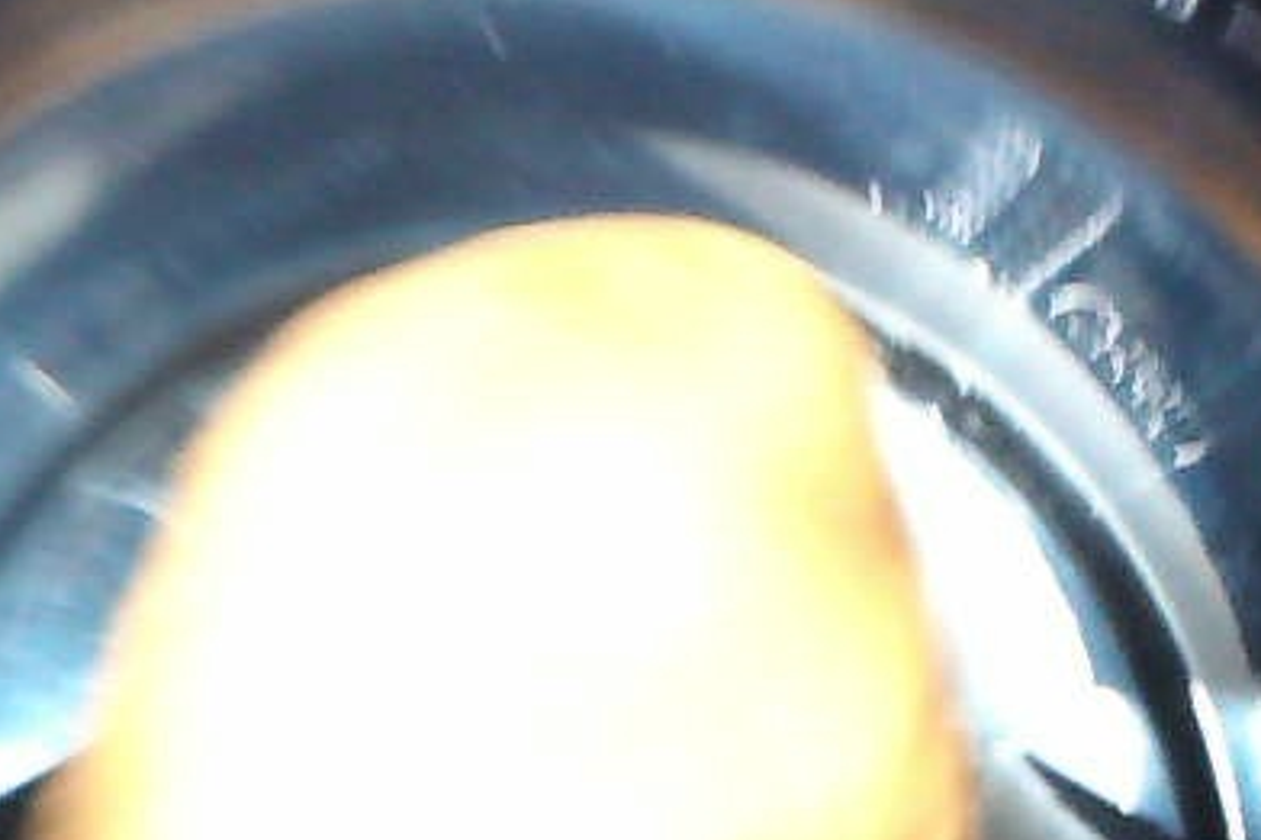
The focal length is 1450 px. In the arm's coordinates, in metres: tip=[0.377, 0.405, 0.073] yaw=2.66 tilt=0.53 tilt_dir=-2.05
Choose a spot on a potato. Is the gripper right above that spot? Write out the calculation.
Potato: at (484, 757)
Spot straight below the gripper: (555, 774)
Gap right in the picture ≈ -0.005 m
Gap up in the picture ≈ 0.003 m
Picture right, in the arm's axes = (cos(yaw), sin(yaw)) = (cos(2.66), sin(2.66)) = (-0.886, 0.463)
Picture up, in the arm's axes = (-sin(yaw), cos(yaw)) = (-0.463, -0.886)
Move = gap right × picture right + gap up × picture up = -0.005 × (-0.886, 0.463) + 0.003 × (-0.463, -0.886) = (0.003, -0.005) m
New position = tip + move = (0.377, 0.405) + (0.003, -0.005) = (0.380, 0.400) m
Length of the move = √(0.003² + (-0.005)²) = 0.006 m
Lined up (within 0.02 m)? 0.006 < 0.02, so yes
